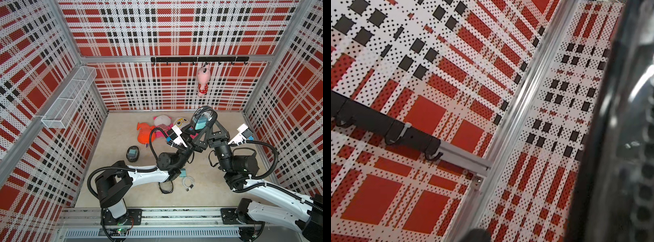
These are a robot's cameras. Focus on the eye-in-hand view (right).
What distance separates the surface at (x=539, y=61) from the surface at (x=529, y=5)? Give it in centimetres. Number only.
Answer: 13.6
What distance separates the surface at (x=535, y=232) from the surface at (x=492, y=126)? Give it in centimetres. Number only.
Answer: 23.8
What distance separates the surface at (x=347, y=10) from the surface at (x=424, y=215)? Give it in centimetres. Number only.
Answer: 39.3
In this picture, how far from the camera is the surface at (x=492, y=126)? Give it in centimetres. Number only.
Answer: 83.6
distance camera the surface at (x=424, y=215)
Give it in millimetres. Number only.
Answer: 781
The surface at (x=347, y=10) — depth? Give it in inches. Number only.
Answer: 22.6
